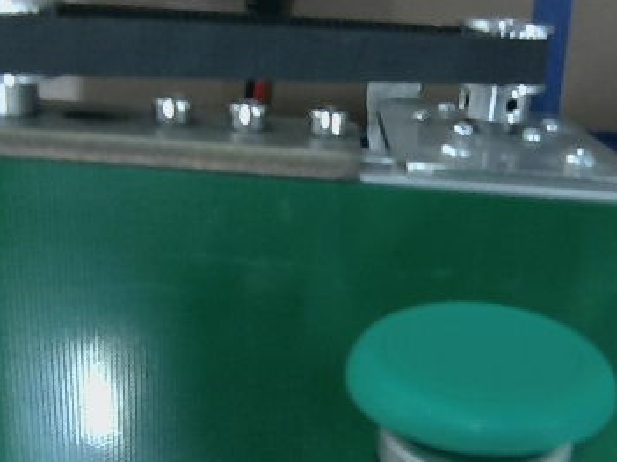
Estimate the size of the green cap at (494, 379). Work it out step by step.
True size ≈ 4.1 cm
Opposite edges: (347, 379), (614, 379)
Size in pixels = 614 - 347 = 267 px
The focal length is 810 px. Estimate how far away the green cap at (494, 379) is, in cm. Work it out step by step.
Depth = focal length · true size / size in pixels = 810 · 4.1 / 267 = 12.4 cm
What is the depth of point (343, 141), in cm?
15.1
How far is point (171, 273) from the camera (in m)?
0.15
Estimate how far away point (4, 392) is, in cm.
15.9
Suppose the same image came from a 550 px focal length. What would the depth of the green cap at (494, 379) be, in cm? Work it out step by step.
Depth = focal length · true size / size in pixels = 550 · 4.1 / 267 = 8.4 cm
